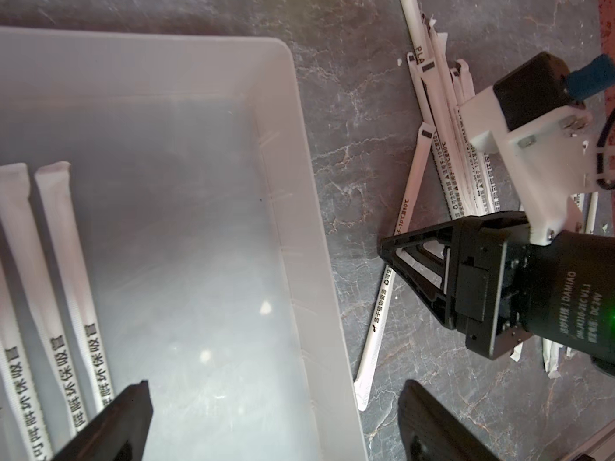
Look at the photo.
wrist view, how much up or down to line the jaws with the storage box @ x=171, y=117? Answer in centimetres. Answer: up by 6.3 centimetres
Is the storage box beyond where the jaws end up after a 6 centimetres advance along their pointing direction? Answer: yes
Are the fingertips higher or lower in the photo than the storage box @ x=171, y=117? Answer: lower
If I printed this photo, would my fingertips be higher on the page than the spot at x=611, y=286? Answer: no
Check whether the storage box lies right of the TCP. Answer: no
